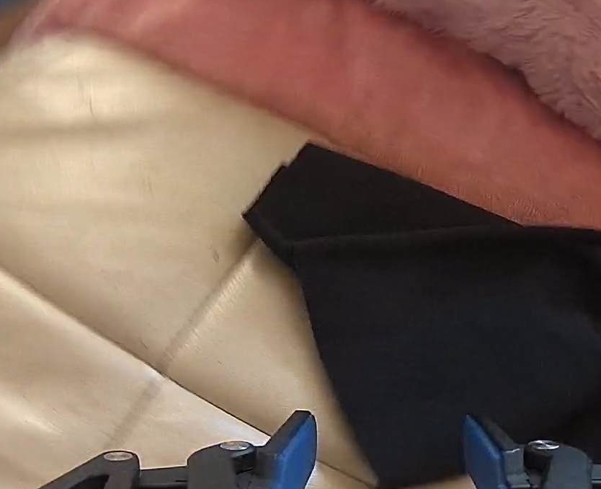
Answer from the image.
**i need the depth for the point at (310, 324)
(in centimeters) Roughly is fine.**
22

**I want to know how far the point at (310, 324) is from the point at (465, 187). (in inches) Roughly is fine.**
5

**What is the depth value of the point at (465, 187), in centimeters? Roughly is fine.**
30

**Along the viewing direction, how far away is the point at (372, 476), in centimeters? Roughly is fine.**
19

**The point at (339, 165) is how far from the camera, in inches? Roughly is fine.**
11

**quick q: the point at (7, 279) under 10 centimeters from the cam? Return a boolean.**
false

